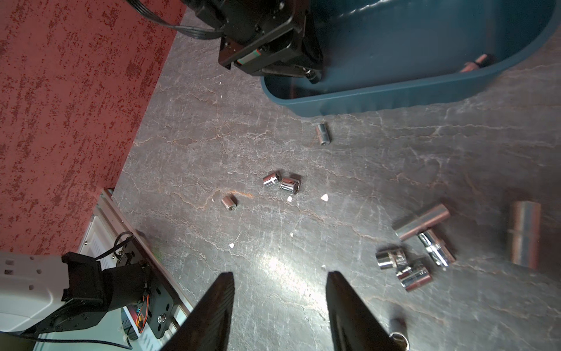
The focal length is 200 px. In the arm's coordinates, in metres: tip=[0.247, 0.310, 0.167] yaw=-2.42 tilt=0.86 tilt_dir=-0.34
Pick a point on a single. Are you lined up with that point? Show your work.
Single: at (228, 202)
Going straight down, the gripper lands at: (344, 251)
Gap right in the picture ≈ -0.165 m
Gap up in the picture ≈ 0.059 m
Picture right, in the arm's axes = (cos(yaw), sin(yaw)) = (cos(-2.42), sin(-2.42)) = (-0.751, -0.661)
Picture up, in the arm's axes = (-sin(yaw), cos(yaw)) = (0.661, -0.751)
Move = gap right × picture right + gap up × picture up = -0.165 × (-0.751, -0.661) + 0.059 × (0.661, -0.751) = (0.163, 0.065) m
New position = tip + move = (0.247, 0.310) + (0.163, 0.065) = (0.410, 0.375) m
Distance to move = √(0.163² + 0.065²) = 0.175 m
Lined up (within 0.02 m)? 0.175 ≥ 0.02, so no
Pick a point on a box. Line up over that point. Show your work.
Box: at (374, 102)
Going straight down, the gripper lands at: (344, 251)
Gap right in the picture ≈ 0.049 m
Gap up in the picture ≈ 0.142 m
Picture right, in the arm's axes = (cos(yaw), sin(yaw)) = (cos(-2.42), sin(-2.42)) = (-0.751, -0.661)
Picture up, in the arm's axes = (-sin(yaw), cos(yaw)) = (0.661, -0.751)
Move = gap right × picture right + gap up × picture up = 0.049 × (-0.751, -0.661) + 0.142 × (0.661, -0.751) = (0.057, -0.139) m
New position = tip + move = (0.247, 0.310) + (0.057, -0.139) = (0.304, 0.171) m
Distance to move = √(0.057² + (-0.139)²) = 0.150 m
Lined up already (within 0.02 m)? 0.150 ≥ 0.02, so no
